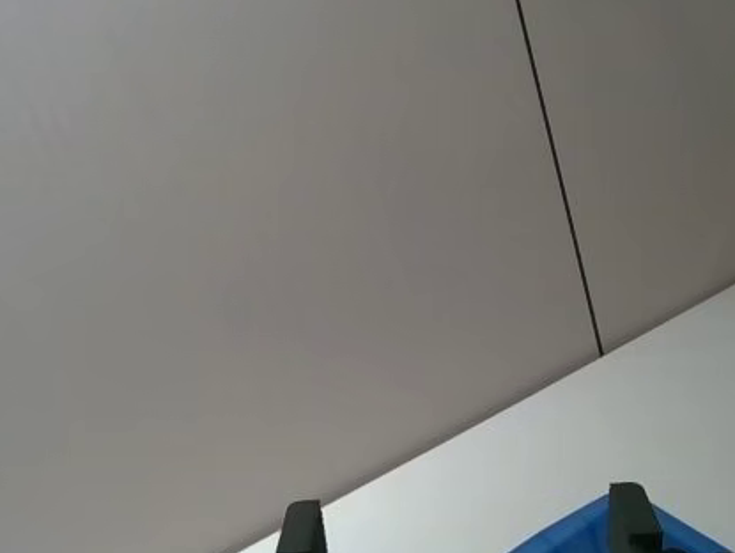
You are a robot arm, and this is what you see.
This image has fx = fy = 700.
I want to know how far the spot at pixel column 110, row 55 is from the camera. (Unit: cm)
About 45.8 centimeters
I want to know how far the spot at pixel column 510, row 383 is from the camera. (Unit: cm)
About 59.8 centimeters
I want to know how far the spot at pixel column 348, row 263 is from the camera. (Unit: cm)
About 53.0 centimeters
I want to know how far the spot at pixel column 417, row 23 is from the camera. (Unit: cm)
About 52.2 centimeters
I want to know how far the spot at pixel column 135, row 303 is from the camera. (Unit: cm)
About 47.5 centimeters
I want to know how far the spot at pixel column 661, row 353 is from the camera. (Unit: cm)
About 59.6 centimeters
